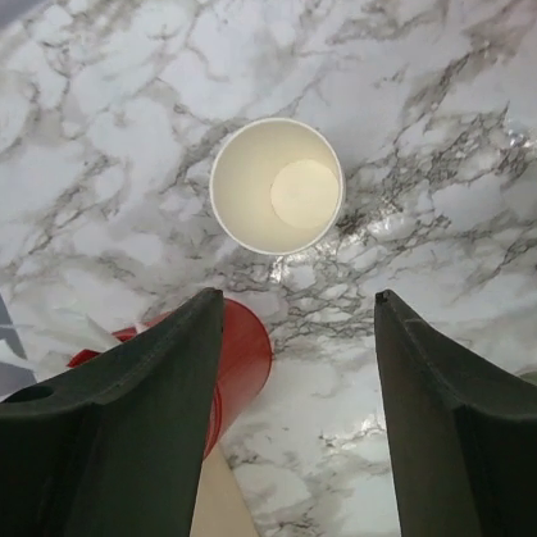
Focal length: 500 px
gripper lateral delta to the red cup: left 50 millimeters
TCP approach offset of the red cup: 94 millimeters
